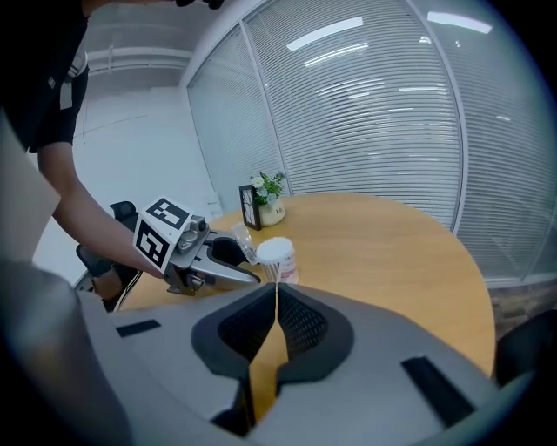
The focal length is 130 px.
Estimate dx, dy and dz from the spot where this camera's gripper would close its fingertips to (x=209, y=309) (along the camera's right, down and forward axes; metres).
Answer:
(-0.030, -0.005, -0.049)

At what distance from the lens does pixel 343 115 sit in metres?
0.562

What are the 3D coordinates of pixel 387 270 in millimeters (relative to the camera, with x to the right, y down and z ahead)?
(180, 82, 173)

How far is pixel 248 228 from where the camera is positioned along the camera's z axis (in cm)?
48.6

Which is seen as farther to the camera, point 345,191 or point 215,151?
point 215,151

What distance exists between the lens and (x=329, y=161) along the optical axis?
0.729m

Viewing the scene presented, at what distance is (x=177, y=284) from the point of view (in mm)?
163

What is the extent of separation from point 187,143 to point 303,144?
1490mm

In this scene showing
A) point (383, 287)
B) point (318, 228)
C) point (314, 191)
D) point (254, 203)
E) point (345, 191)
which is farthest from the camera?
point (314, 191)

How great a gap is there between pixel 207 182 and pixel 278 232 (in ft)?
5.170

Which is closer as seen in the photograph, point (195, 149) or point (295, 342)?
point (295, 342)

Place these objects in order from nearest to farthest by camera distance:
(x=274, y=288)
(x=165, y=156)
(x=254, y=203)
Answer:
(x=274, y=288) < (x=254, y=203) < (x=165, y=156)

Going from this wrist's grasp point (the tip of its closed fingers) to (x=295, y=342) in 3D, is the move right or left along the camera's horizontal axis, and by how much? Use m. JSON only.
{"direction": "right", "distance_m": 0.019}

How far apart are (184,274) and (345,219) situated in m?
0.407

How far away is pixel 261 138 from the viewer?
911 millimetres

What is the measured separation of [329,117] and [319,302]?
2.872ft

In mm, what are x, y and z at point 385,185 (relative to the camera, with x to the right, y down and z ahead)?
(591, -198, 595)

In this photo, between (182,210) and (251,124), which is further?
(251,124)

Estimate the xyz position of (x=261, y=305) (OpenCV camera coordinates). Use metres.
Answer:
(-0.012, 0.057, 0.079)

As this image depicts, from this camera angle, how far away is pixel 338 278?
19.5 centimetres

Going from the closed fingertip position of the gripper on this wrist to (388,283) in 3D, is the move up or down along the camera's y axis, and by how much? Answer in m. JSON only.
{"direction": "down", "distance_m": 0.041}

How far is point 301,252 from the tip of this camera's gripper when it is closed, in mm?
187

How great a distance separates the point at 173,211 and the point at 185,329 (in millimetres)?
185

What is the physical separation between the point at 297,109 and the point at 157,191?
1726 millimetres

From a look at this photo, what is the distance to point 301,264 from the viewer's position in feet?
0.815

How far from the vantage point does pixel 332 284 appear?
0.187 metres

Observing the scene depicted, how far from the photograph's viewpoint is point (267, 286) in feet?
0.316
